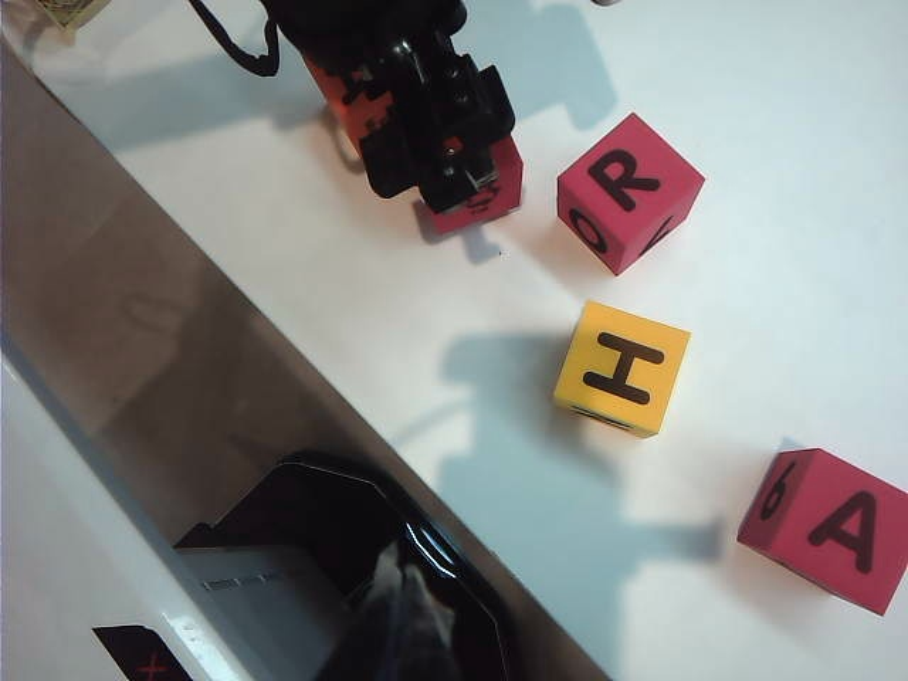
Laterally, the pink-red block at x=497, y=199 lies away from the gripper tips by 2 centimeters right.
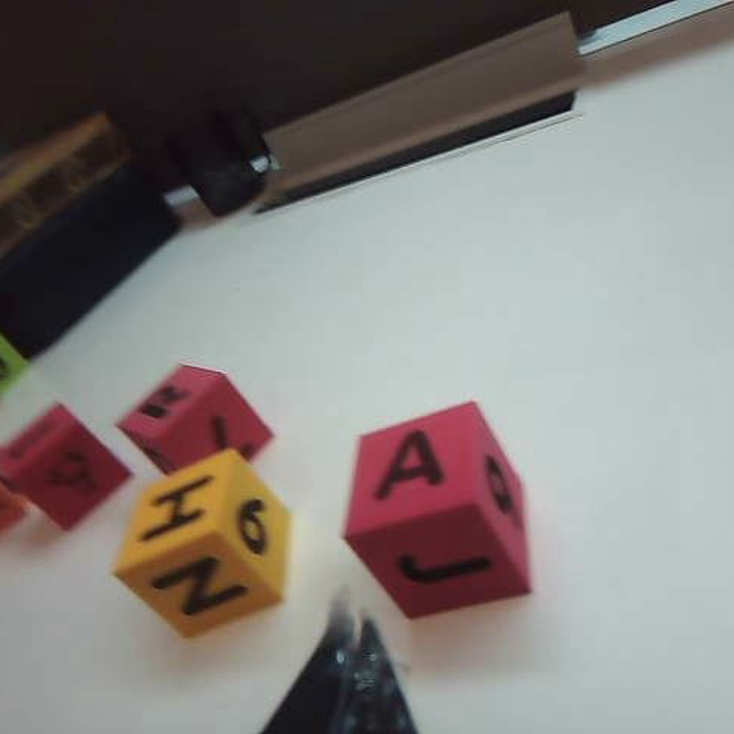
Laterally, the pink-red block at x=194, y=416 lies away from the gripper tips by 12 centimeters left.
